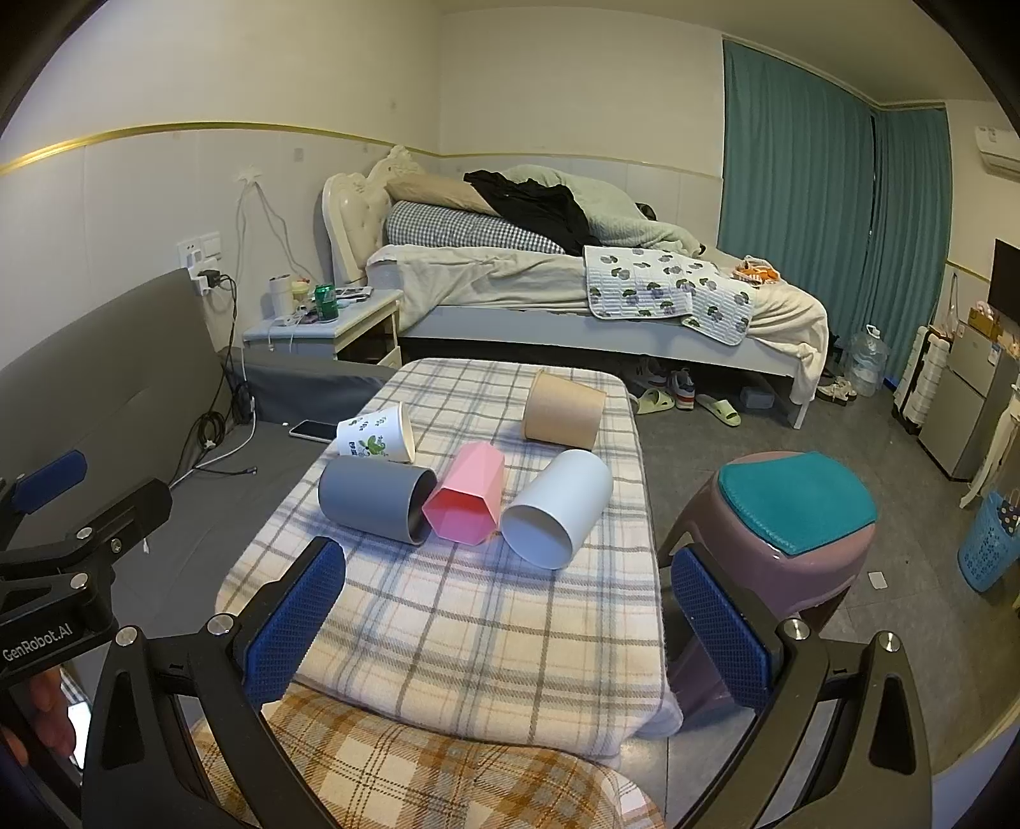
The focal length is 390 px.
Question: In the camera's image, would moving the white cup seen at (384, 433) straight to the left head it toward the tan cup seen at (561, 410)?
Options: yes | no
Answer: no

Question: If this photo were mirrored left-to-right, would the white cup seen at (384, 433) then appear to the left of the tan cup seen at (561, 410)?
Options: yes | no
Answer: no

